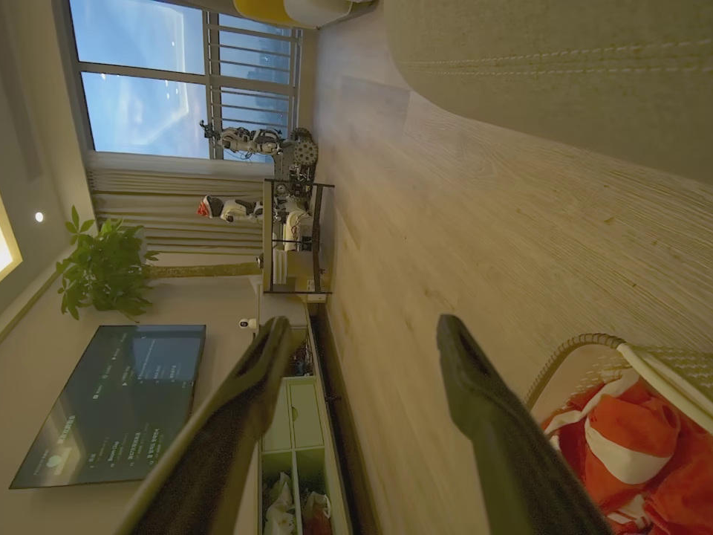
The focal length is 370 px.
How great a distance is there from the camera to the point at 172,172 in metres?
3.62

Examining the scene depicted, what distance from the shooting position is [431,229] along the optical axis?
1.08m

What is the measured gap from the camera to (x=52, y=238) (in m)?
3.56

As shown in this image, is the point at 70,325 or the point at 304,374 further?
the point at 70,325

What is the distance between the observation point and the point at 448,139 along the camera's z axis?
0.98 meters

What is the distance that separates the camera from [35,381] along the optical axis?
2482 mm

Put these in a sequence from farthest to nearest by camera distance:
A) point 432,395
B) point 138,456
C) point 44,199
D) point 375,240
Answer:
1. point 44,199
2. point 138,456
3. point 375,240
4. point 432,395

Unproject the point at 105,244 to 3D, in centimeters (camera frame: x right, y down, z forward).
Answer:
(-226.7, -20.3, 335.6)

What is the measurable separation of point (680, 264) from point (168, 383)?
2.62 meters

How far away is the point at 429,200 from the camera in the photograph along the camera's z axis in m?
1.09

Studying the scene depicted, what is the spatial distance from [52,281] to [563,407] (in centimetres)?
426.2

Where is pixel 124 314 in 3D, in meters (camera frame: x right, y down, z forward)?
(-1.947, 0.398, 3.129)

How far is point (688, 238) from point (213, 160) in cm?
397.1

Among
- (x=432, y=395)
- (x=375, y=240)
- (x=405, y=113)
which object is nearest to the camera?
(x=432, y=395)

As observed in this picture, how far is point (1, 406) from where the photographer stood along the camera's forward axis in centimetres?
229.2

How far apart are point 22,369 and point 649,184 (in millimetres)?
3524

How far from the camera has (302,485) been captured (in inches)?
68.45

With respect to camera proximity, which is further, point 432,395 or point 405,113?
point 405,113

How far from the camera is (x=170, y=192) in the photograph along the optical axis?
367.4 centimetres

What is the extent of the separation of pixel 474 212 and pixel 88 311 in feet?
11.36

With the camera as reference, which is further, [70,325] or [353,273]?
[70,325]

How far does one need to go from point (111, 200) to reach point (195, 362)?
218.6 cm

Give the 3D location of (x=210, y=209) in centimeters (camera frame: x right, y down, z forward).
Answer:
(-130.8, -52.0, 335.5)
